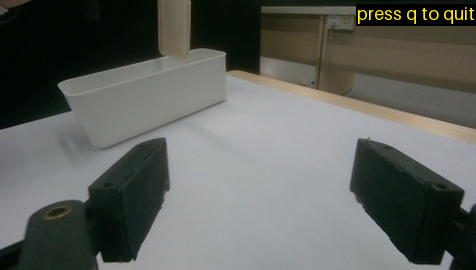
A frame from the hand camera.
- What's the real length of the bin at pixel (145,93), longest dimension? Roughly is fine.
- 26 cm
